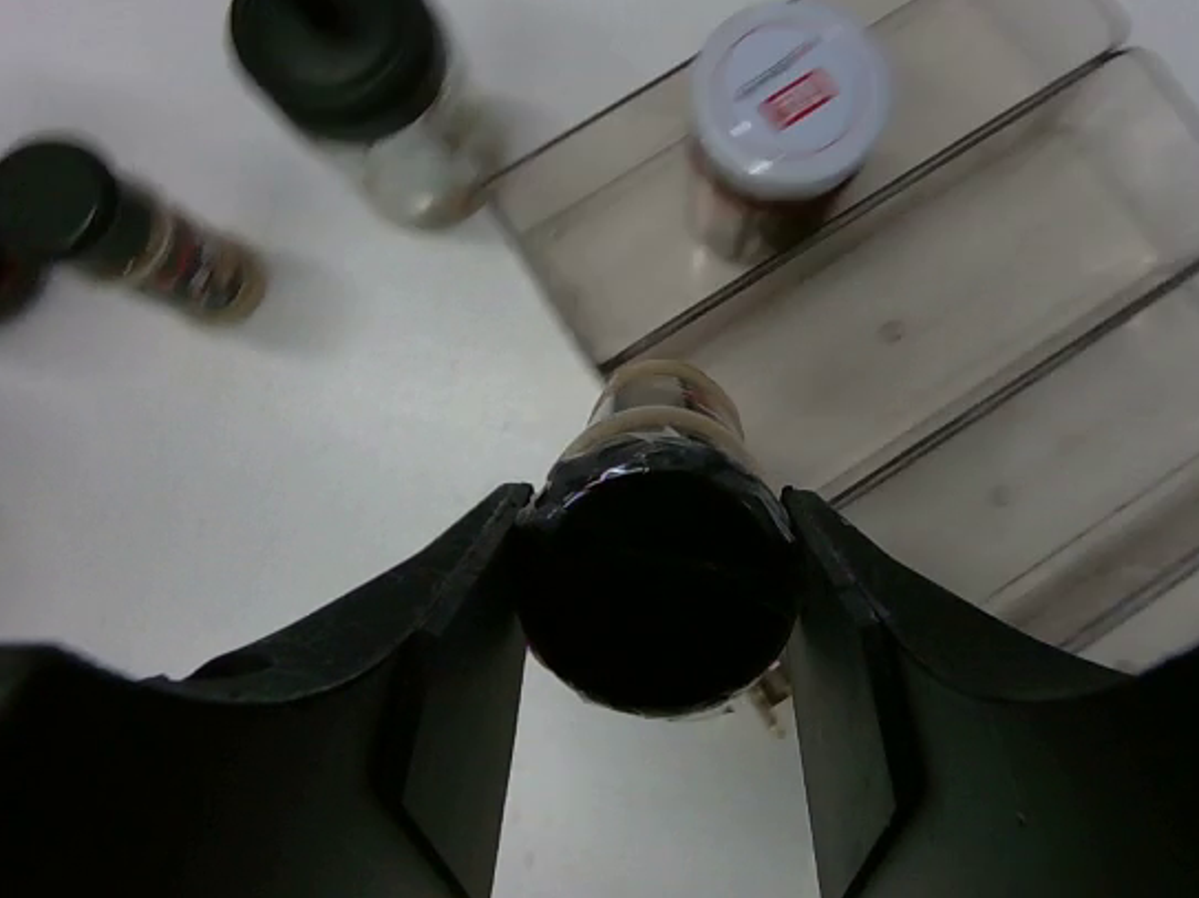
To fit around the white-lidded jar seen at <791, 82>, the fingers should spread 0.06 m.
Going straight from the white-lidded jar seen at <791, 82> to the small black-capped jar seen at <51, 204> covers 0.23 m.
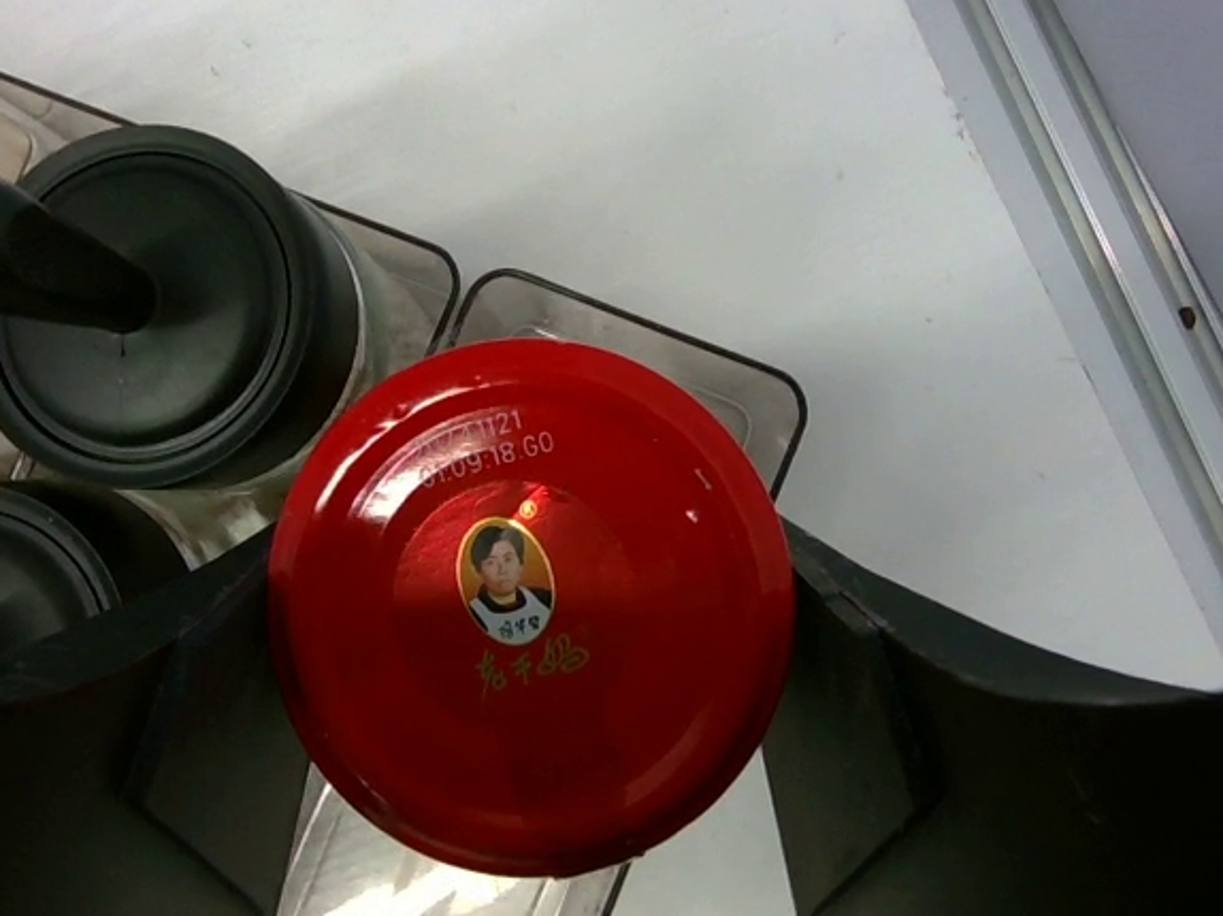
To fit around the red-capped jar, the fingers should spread 0.06 m.
